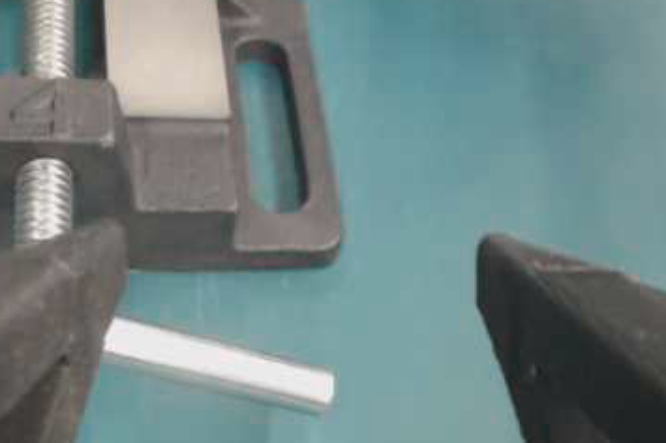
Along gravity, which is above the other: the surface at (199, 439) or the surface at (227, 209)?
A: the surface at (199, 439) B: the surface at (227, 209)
B
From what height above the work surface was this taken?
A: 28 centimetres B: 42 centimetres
A
